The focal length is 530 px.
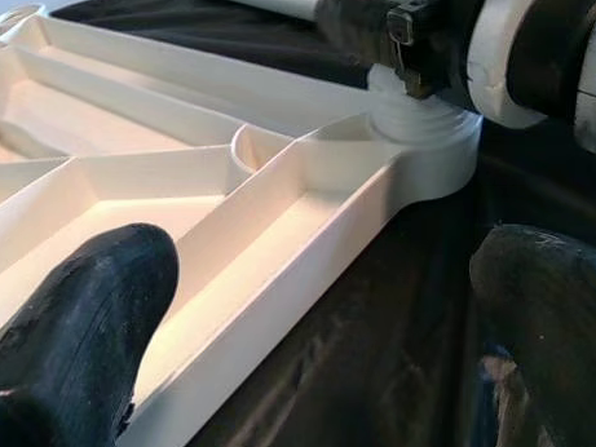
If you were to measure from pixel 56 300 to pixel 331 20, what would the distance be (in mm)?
179

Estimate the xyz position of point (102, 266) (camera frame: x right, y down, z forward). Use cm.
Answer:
(-2.8, 0.6, 7.5)

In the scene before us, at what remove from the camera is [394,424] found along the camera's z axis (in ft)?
0.543

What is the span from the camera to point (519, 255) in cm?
8.9

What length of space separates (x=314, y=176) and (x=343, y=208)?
2.06 inches

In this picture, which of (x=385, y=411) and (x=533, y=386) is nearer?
(x=533, y=386)

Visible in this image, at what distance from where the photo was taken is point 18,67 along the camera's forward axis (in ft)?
1.495

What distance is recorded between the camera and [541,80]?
0.154 m

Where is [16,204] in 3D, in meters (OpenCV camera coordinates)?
(-0.134, -0.009, 0.245)

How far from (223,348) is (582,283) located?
11.4cm

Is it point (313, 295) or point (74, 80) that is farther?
point (74, 80)

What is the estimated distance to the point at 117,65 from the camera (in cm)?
41.2

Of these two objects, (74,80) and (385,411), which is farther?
(74,80)

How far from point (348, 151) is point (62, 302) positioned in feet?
0.605

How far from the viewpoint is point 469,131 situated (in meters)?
0.226

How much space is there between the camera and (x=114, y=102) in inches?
13.98

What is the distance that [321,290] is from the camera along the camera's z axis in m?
0.204

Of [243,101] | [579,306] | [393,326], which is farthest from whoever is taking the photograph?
[243,101]

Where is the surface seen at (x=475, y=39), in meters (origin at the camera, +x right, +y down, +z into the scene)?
(0.057, -0.059, 0.165)

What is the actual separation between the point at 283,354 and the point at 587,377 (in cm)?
13.4

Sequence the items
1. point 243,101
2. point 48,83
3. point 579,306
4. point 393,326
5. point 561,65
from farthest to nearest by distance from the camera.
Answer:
point 48,83
point 243,101
point 393,326
point 561,65
point 579,306

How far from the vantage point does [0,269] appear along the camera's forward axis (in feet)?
0.810

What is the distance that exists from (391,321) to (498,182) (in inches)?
3.67
